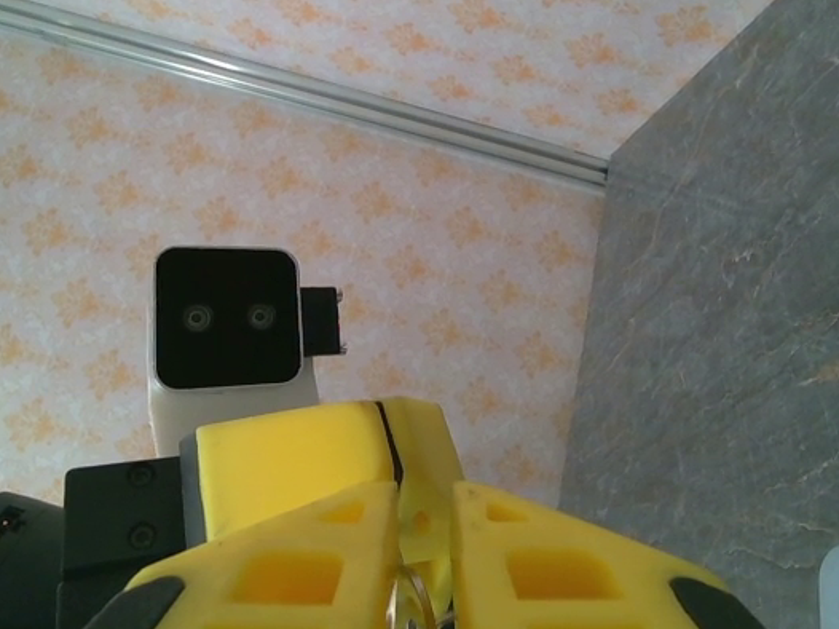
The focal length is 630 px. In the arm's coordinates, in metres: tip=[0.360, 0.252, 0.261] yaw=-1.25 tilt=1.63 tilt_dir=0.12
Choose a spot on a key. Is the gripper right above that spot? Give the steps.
Key: pixel (415, 610)
Going straight down, the gripper lands at: (426, 510)
Error right in the picture: about -0.028 m
Error up in the picture: about 0.013 m (measured in the arm's xy plane; from this camera angle, the point appears below the landing spot)
Picture right, in the arm's axes = (cos(yaw), sin(yaw)) = (cos(-1.25), sin(-1.25)) = (0.315, -0.949)
Picture up, in the arm's axes = (-sin(yaw), cos(yaw)) = (0.949, 0.315)
Move = error right * picture right + error up * picture up = -0.028 * (0.315, -0.949) + 0.013 * (0.949, 0.315) = (0.004, 0.031) m
Goal = tip + move = (0.360, 0.252) + (0.004, 0.031) = (0.364, 0.283) m
Length of the move = sqrt(0.004^2 + 0.031^2) = 0.031 m
Lined up (within 0.02 m)? 0.031 >= 0.02, so no
